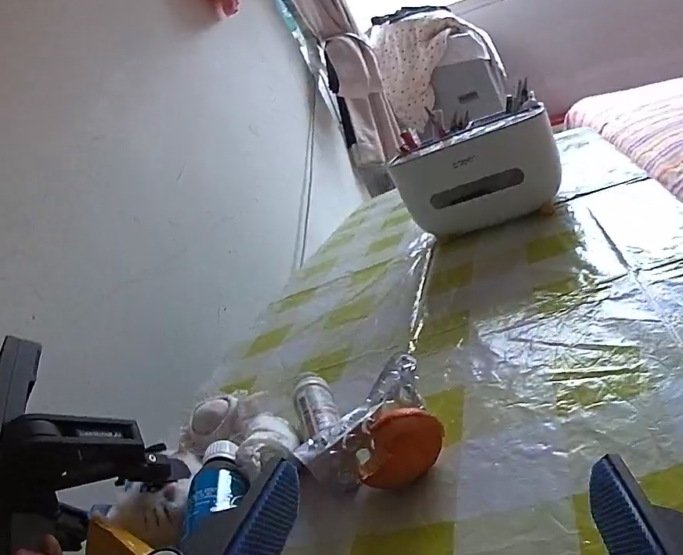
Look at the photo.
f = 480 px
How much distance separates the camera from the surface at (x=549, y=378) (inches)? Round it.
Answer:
The depth is 10 inches.
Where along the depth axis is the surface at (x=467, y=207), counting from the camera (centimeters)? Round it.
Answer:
55 centimeters, roughly.
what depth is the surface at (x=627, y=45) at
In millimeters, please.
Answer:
Its depth is about 2095 millimeters.
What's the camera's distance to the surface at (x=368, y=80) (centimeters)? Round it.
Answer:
It's about 164 centimeters away.
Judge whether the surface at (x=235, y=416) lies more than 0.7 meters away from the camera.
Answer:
no
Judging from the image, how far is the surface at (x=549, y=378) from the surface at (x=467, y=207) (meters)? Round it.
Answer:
Estimated: 0.32 meters.
